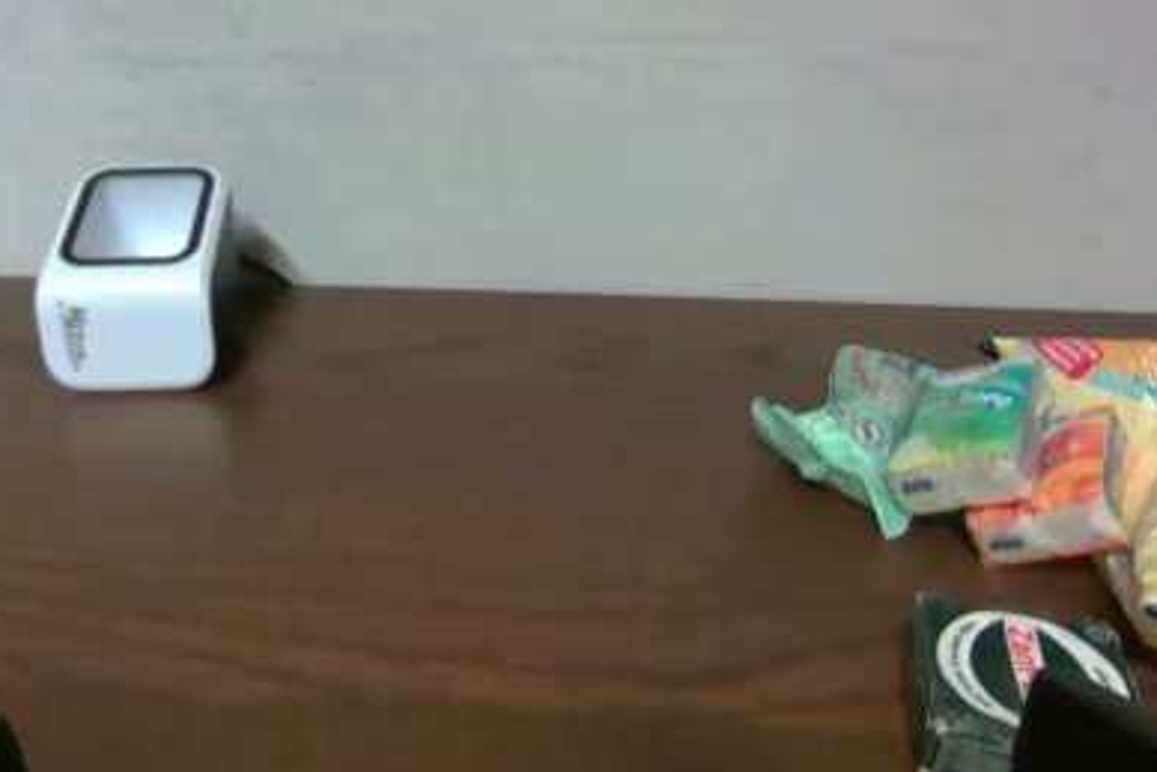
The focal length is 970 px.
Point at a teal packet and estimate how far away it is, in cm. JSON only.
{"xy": [836, 442], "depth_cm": 41.8}
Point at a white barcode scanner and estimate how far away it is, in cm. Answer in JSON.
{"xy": [138, 266], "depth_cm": 48.3}
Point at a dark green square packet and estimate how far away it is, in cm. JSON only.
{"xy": [979, 645], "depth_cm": 31.6}
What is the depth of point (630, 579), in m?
0.38
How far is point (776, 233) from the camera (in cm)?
59.0
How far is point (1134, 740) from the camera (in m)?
0.08
